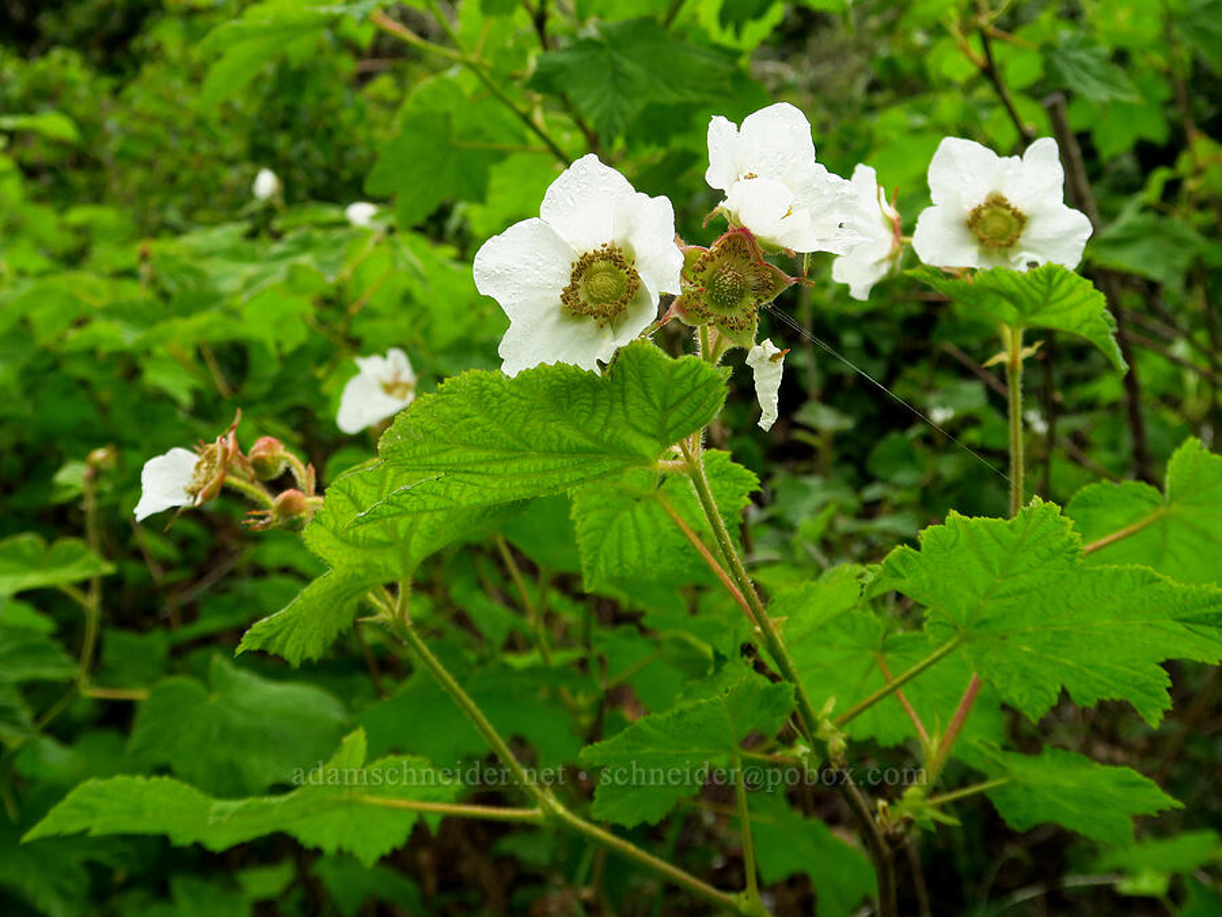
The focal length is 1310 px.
For my lab report, what is the width of the white flower at (581, 271), in cm? I'd say 4.8 cm.
gripper aperture needed for the green stem at (1014, 413), in cm? Close to 0.3 cm.
checking depth order, the green stem at (1014, 413) or the green lobed leaf at (484, 472) nearer the camera? It's the green lobed leaf.
please estimate depth for the white flower at (581, 271)
I need it in cm. Its depth is about 28.2 cm.
